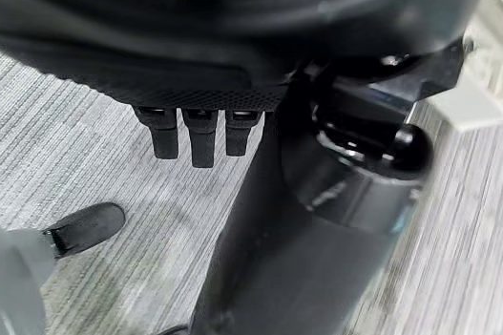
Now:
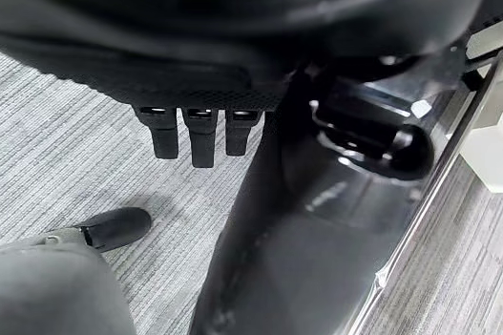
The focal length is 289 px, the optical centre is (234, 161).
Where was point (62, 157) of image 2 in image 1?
[19, 164]
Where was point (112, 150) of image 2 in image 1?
[70, 148]
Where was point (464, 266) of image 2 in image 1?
[445, 207]
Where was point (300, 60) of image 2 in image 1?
on the gripper
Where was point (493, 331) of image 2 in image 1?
[483, 264]
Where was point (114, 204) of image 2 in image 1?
[82, 203]
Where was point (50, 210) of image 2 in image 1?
[16, 219]
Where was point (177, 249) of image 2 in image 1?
[156, 237]
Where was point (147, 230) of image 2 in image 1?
[122, 222]
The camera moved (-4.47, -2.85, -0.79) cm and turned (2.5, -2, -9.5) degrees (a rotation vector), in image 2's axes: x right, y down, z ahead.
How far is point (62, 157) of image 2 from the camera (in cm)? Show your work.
In image 1: (19, 164)
Lens distortion: small
Corrected for the turn = (19, 164) rotated by (-2.5, 2, 9.5) degrees = (36, 143)
Disparity in x = 36 − 62 = -26 px
Pixels from centre = 36 − 234 = -198 px
Depth = (focal length × move right − pixels from centre × move ahead) / disparity = (289 × (-4.47) − (-198) × (-0.79)) / (-26) = (-1291.83 − 156.42) / (-26) = -1448.25 / (-26) = 55.7 cm
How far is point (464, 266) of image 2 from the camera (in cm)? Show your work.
In image 1: (445, 207)
Lens distortion: small
Corrected for the turn = (445, 207) rotated by (-2.5, 2, 9.5) degrees = (451, 258)
Disparity in x = 451 − 464 = -13 px
Pixels from centre = 451 − 234 = 217 px
Depth = (focal length × move right − pixels from centre × move ahead) / disparity = (289 × (-4.47) − 217 × (-0.79)) / (-13) = (-1291.83 − (-171.43)) / (-13) = -1120.4 / (-13) = 86.2 cm
